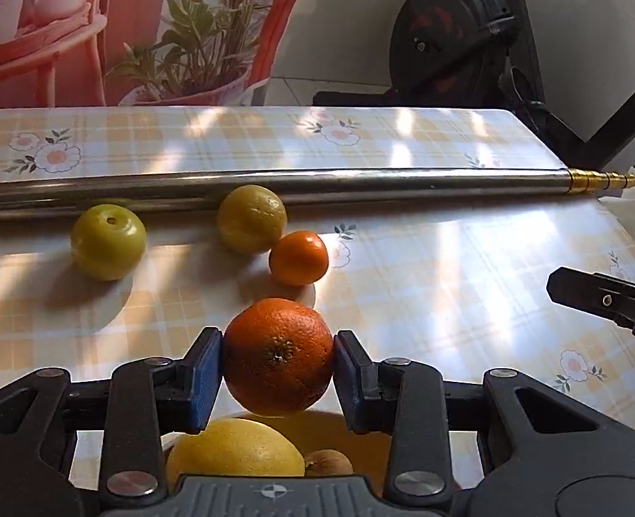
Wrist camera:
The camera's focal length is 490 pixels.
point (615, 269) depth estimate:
18 in
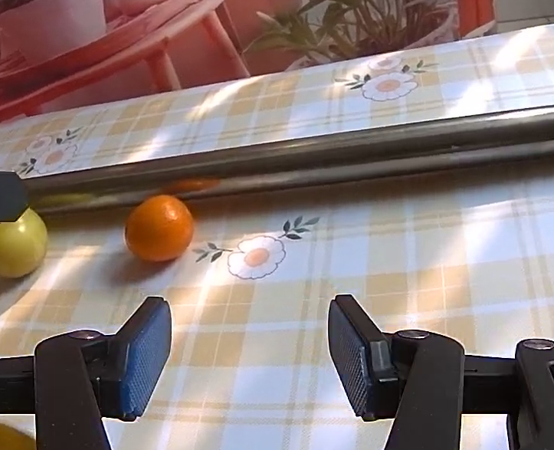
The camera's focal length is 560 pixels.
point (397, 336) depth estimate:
4 in
